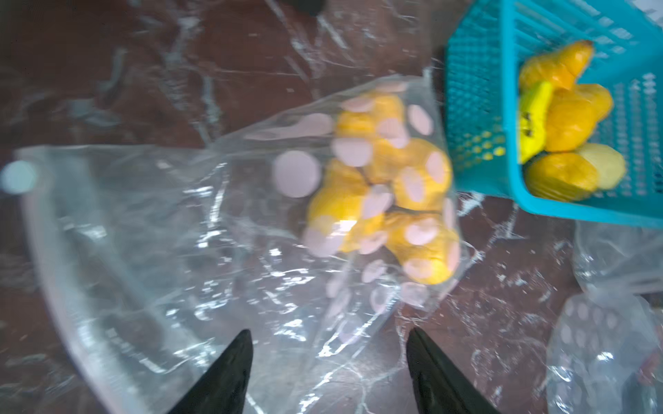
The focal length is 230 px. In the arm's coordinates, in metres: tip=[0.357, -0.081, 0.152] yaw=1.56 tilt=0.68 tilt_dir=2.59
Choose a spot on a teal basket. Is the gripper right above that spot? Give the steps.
Teal basket: pixel (507, 30)
Spot straight below the gripper: (275, 277)
Offset right in the picture ≈ 0.176 m
Offset up in the picture ≈ 0.202 m
Picture right, in the arm's axes = (cos(yaw), sin(yaw)) = (cos(1.56), sin(1.56)) = (0.011, 1.000)
Picture up, in the arm's axes = (-sin(yaw), cos(yaw)) = (-1.000, 0.011)
Move = offset right * picture right + offset up * picture up = 0.176 * (0.011, 1.000) + 0.202 * (-1.000, 0.011) = (-0.200, 0.178) m
New position = tip + move = (0.357, -0.081) + (-0.200, 0.178) = (0.157, 0.097) m
Length of the move = sqrt((-0.200)^2 + 0.178^2) = 0.268 m
Lined up (within 0.02 m)? 0.268 >= 0.02, so no
